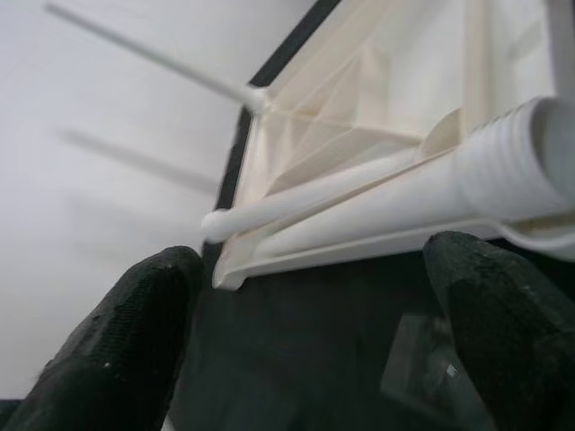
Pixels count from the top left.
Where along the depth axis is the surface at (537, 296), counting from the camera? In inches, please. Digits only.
2.5
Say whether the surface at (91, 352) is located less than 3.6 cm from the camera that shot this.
Nope.
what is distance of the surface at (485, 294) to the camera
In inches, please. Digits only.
2.8
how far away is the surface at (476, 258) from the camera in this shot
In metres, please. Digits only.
0.077
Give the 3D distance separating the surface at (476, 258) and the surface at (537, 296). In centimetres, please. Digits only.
1.5
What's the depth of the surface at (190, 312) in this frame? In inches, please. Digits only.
3.5
